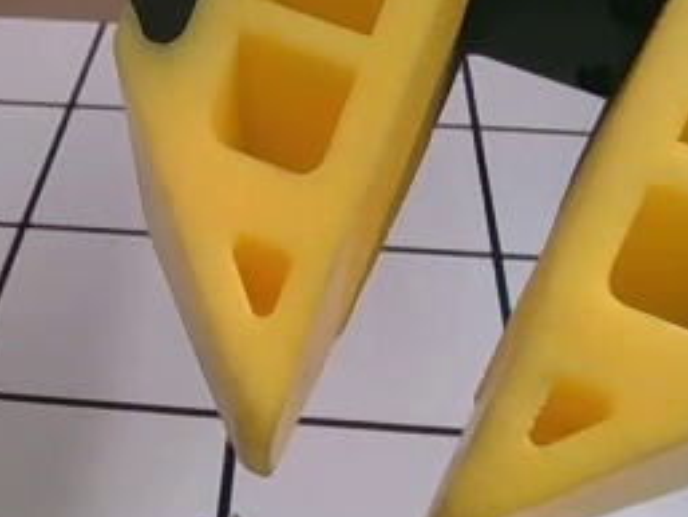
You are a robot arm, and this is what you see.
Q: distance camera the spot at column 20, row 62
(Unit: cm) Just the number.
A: 55.2
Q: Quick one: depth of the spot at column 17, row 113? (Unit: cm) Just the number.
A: 51.3
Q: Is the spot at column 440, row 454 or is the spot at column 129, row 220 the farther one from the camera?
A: spot at column 129, row 220
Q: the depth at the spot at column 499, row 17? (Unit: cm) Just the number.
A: 14.5
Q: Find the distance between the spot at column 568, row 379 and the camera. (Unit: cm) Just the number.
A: 8.6
